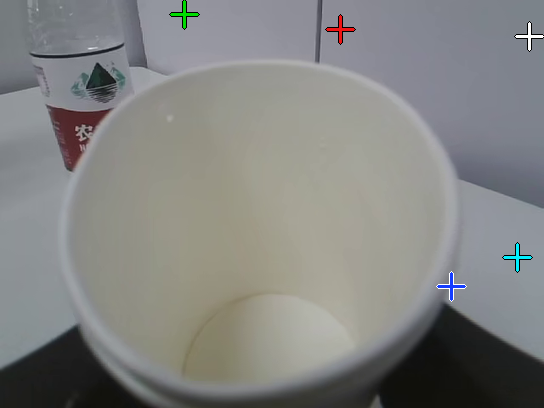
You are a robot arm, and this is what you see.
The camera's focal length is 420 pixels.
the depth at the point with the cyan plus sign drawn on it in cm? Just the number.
28.1

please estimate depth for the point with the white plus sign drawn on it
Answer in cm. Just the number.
31.2

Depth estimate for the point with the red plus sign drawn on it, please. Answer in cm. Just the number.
42.2

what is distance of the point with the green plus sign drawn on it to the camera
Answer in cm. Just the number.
61.5

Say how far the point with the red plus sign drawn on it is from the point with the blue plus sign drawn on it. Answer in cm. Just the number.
27.7

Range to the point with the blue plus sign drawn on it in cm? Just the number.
26.1

